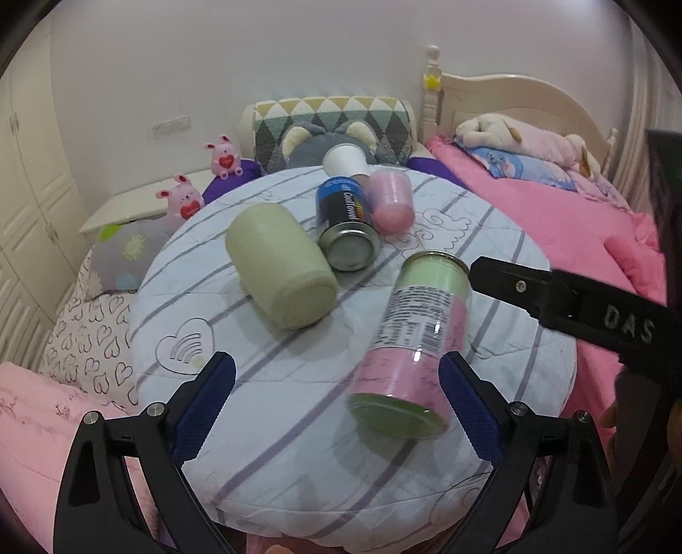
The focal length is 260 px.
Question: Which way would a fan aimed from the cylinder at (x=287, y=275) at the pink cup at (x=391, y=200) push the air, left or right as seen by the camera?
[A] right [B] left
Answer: A

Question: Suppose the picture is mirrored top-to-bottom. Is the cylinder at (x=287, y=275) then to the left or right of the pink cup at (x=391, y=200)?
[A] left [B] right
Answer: A

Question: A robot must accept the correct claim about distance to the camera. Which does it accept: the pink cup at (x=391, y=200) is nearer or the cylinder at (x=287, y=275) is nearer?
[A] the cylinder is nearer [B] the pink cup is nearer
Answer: A

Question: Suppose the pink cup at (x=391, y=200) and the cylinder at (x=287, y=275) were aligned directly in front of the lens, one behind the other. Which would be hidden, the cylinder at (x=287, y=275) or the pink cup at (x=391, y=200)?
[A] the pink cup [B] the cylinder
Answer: A

